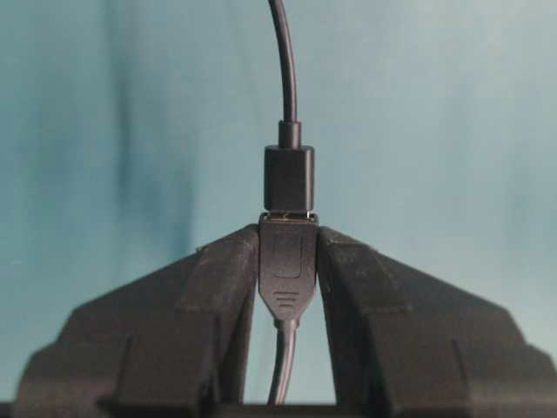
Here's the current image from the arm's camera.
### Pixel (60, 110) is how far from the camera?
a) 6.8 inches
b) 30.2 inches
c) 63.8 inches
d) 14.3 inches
a

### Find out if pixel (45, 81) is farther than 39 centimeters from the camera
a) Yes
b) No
b

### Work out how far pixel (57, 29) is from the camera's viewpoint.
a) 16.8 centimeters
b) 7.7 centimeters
a

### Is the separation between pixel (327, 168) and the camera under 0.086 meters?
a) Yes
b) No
b

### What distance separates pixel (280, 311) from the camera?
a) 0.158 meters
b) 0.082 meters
a

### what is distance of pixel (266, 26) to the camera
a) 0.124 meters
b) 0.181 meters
b

